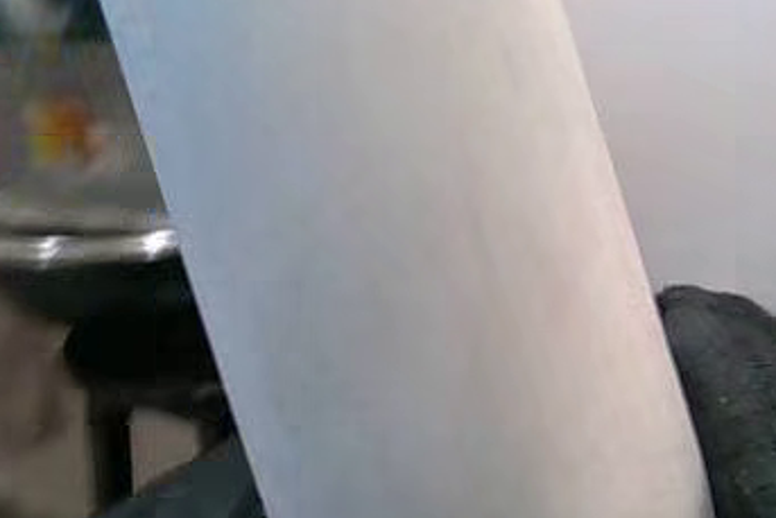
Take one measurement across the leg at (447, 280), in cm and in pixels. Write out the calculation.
True size ≈ 3.0 cm
Opposite edges: (218, 354), (630, 222)
Size in pixels = √((630 − 218)² + (354 − 222)²) = 433 px
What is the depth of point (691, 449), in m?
0.07
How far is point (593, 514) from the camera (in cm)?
6.0
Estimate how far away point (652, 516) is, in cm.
6.2
